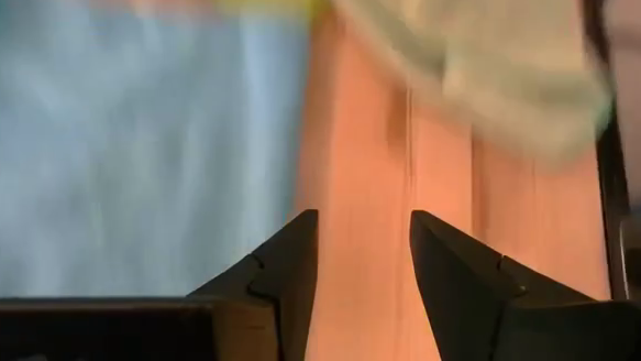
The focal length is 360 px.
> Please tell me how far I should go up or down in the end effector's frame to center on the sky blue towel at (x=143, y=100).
Up by 0.9 inches.
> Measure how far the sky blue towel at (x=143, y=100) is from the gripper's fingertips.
About 5.9 inches.
